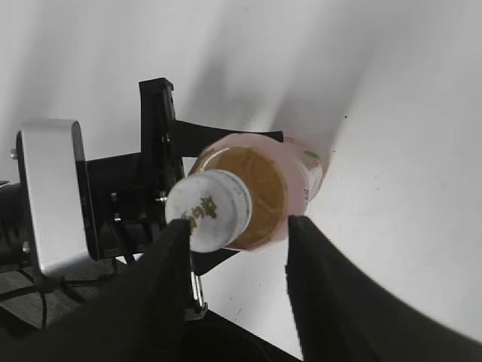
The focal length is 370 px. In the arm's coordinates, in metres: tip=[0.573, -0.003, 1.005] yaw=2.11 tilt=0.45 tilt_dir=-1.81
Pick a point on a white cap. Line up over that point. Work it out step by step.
White cap: pixel (213, 197)
Where the gripper would land: (271, 211)
Error right in the image ≈ -0.013 m
Error up in the image ≈ 0.012 m
Image right, in the arm's axes = (cos(yaw), sin(yaw)) = (cos(2.11), sin(2.11)) = (-0.513, 0.858)
Image up, in the arm's axes = (-sin(yaw), cos(yaw)) = (-0.858, -0.513)
Move = error right · image right + error up · image up = -0.013 · (-0.513, 0.858) + 0.012 · (-0.858, -0.513) = (-0.004, -0.017) m
Target = tip + move = (0.573, -0.003) + (-0.004, -0.017) = (0.569, -0.020) m
Length of the move = √((-0.004)² + (-0.017)²) = 0.017 m
Already lined up (within 0.02 m)? 0.017 < 0.02, so yes
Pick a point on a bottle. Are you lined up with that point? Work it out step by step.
Bottle: pixel (269, 180)
Where the gripper would land: (271, 211)
Error right in the image ≈ -0.002 m
Error up in the image ≈ 0.013 m
Image right, in the arm's axes = (cos(yaw), sin(yaw)) = (cos(2.11), sin(2.11)) = (-0.513, 0.858)
Image up, in the arm's axes = (-sin(yaw), cos(yaw)) = (-0.858, -0.513)
Move = error right · image right + error up · image up = -0.002 · (-0.513, 0.858) + 0.013 · (-0.858, -0.513) = (-0.010, -0.008) m
Target = tip + move = (0.573, -0.003) + (-0.010, -0.008) = (0.563, -0.011) m
Length of the move = √((-0.010)² + (-0.008)²) = 0.013 m
Lined up (within 0.02 m)? 0.013 < 0.02, so yes
